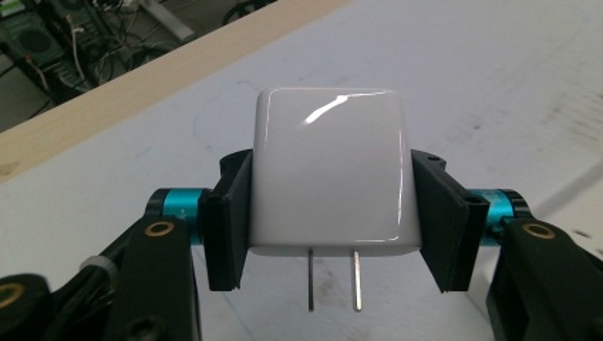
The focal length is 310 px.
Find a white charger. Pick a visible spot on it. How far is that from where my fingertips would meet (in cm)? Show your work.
Where the fingertips would meet: pixel (327, 190), depth ≈ 11.4 cm
White charger: pixel (333, 202), depth ≈ 9.1 cm
Forward = object depth − fingertip depth = 9.1 − 11.4 = -2.3 cm
Right of the fingertips ≈ 0.0 cm
Down from the fingertips ≈ 0.2 cm
Straight-line distance = √(forward² + right² + down²) = √((-2.3)² + 0.0² + 0.2²) = 2.3 cm
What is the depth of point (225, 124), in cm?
27.3
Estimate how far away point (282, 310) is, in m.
0.191
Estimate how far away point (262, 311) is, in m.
0.191
